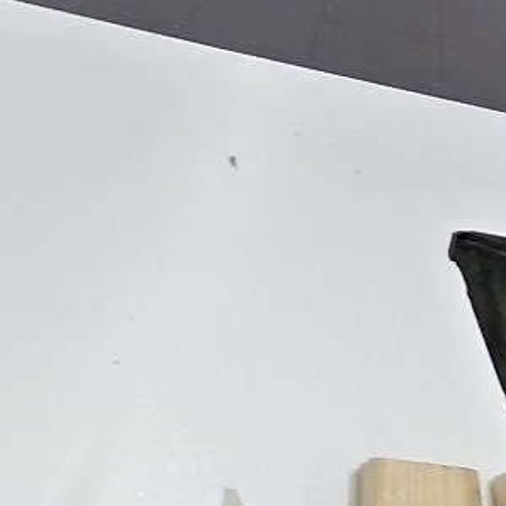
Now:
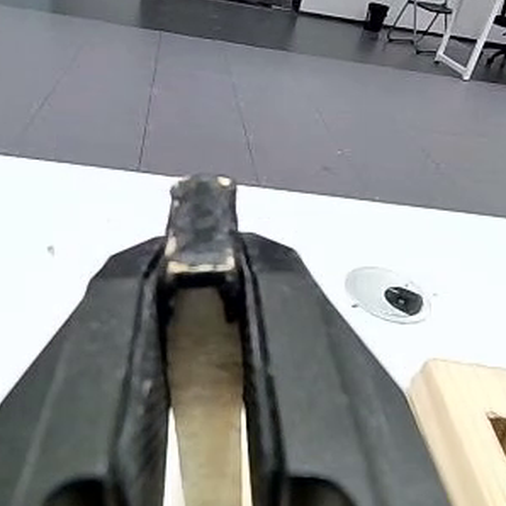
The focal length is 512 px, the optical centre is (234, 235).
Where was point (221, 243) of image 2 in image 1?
moved
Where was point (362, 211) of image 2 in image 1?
out of view
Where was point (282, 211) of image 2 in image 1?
out of view
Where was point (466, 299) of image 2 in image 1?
out of view
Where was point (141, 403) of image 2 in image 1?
on the gripper
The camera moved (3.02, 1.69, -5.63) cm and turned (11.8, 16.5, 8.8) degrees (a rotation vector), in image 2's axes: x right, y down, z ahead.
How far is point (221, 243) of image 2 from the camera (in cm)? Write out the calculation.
In image 1: it moved, so can't triangulate
Depth by eye ≈ 8.0 cm
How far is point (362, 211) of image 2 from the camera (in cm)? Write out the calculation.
In image 1: out of view, so can't triangulate
Depth by eye ≈ 47.4 cm
